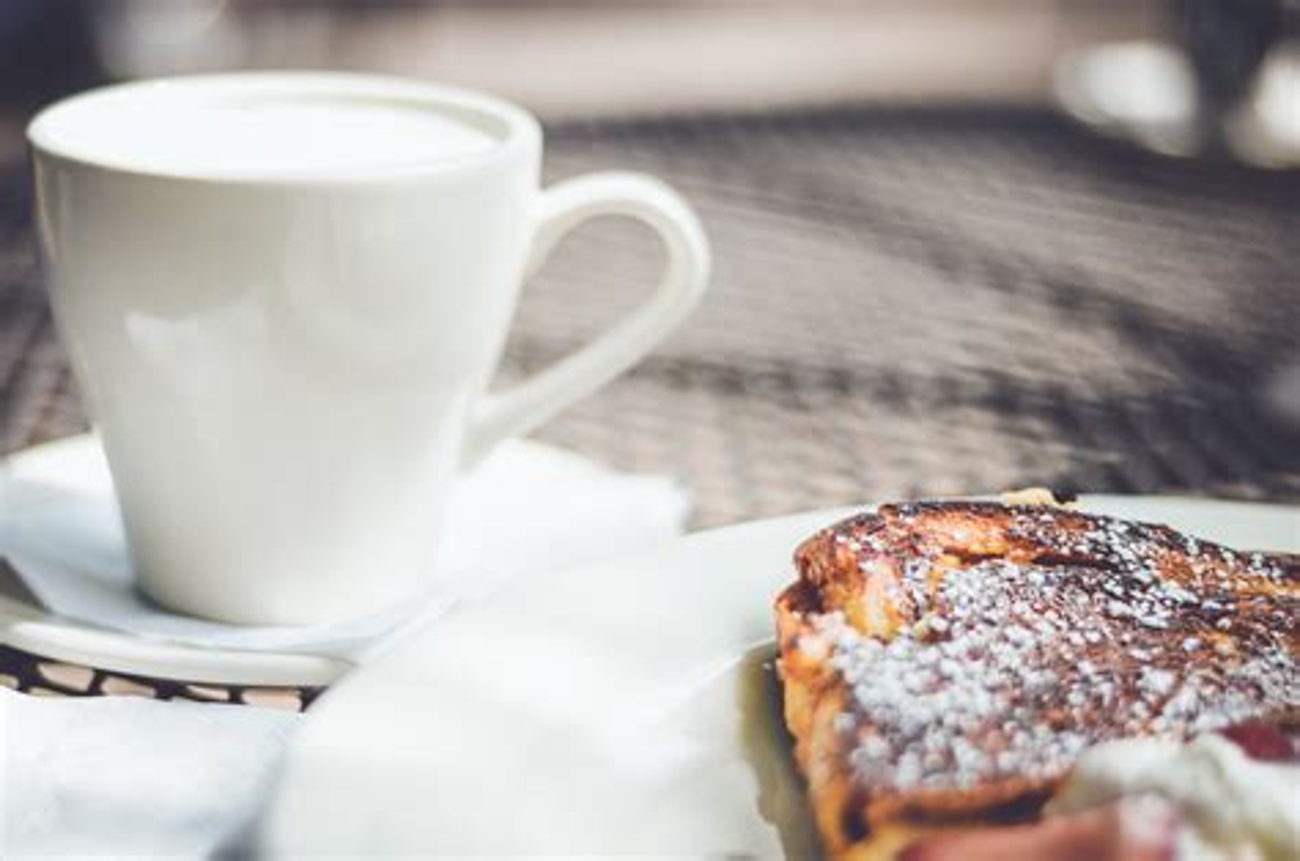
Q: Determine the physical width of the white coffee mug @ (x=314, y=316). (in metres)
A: 0.089 meters
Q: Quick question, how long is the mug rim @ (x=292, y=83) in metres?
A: 0.089 meters
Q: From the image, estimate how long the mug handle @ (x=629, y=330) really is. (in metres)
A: 0.061 meters
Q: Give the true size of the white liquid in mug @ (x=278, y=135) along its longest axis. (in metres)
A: 0.075 meters
